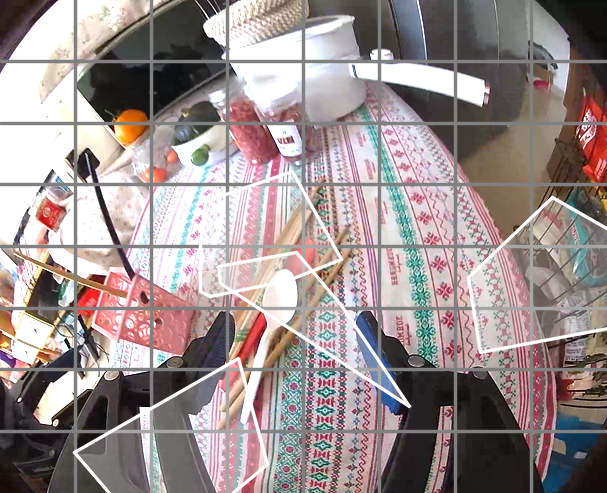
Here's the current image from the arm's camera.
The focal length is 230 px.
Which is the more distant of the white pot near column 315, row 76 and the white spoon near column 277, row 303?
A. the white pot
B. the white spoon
A

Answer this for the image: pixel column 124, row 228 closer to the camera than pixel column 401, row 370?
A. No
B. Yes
A

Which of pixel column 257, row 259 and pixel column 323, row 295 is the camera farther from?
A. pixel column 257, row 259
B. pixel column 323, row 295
A

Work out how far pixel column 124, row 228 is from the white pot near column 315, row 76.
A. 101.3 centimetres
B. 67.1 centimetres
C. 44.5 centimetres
B

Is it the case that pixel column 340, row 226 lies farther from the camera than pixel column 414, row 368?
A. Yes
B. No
A

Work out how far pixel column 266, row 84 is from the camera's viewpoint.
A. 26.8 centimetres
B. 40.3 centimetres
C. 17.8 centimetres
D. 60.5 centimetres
A

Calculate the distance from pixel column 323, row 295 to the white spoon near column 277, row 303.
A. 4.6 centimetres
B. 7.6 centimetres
A

